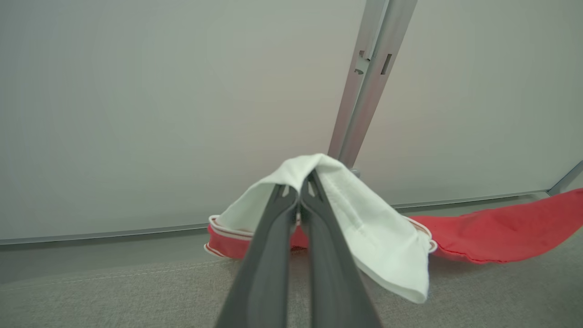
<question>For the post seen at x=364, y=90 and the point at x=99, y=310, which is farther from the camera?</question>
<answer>the post seen at x=364, y=90</answer>
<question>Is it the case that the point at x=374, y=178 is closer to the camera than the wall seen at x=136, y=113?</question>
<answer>no</answer>
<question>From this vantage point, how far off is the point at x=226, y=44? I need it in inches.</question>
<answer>approx. 12.4 in</answer>
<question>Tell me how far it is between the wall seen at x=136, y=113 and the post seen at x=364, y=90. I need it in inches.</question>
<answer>approx. 15.3 in</answer>
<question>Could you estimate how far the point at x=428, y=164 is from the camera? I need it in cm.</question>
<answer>approx. 54.2 cm</answer>
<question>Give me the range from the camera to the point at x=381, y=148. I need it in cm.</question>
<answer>approx. 49.1 cm</answer>
